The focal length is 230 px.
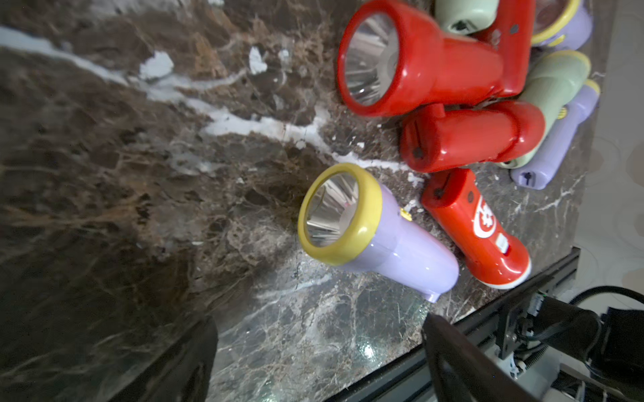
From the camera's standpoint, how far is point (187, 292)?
0.327 feet

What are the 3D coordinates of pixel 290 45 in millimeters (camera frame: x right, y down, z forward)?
(-14, -71, 110)

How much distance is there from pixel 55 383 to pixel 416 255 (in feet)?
0.521

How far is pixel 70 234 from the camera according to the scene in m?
0.078

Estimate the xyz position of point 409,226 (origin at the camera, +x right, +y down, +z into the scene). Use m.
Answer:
(0.048, 0.013, 0.119)

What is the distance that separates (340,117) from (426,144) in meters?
0.055

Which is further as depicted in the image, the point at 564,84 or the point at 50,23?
the point at 564,84

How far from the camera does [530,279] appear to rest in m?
0.354

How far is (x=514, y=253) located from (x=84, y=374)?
0.896 ft

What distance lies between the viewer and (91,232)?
0.081 meters

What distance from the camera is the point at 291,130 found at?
0.115 metres

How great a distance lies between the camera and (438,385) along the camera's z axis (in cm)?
8.4

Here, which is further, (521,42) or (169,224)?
(521,42)

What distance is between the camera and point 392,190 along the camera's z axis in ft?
0.527

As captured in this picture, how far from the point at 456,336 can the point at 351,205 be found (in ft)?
0.189

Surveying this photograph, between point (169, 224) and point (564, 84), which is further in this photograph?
point (564, 84)

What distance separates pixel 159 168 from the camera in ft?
0.292
